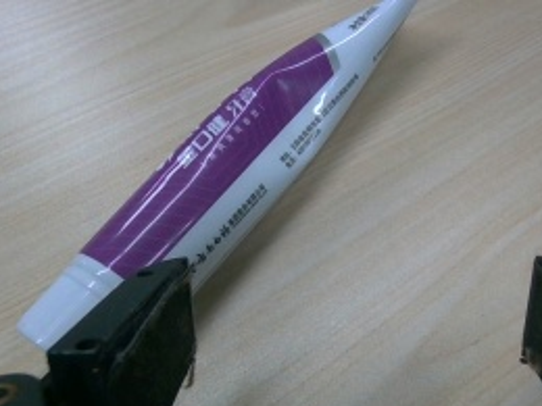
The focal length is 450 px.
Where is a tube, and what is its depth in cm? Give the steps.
Pixel: (188, 215)
Opposite edges: (187, 137), (264, 211)
Apparent size = √((264 − 187)² + (211 − 137)²) = 107 px
Real size ≈ 3.1 cm
Depth = focal length × real size ÷ apparent size = 450 × 3.1 ÷ 107 = 13.0 cm
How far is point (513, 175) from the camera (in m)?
0.17
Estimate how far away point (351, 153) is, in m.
0.17
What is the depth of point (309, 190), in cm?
16.1
